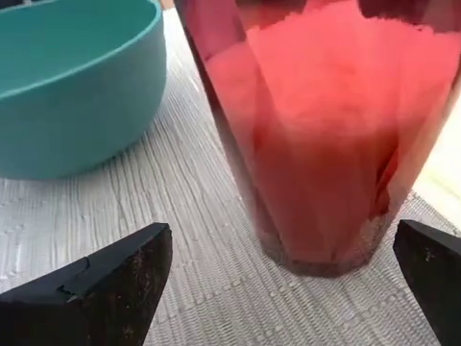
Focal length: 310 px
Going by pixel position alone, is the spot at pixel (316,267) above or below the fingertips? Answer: below
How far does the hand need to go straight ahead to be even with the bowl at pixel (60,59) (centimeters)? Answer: about 14.9 centimeters
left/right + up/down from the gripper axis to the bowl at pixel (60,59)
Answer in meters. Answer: 0.156 meters to the left; 0.056 meters up
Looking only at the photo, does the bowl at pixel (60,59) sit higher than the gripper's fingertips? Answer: yes
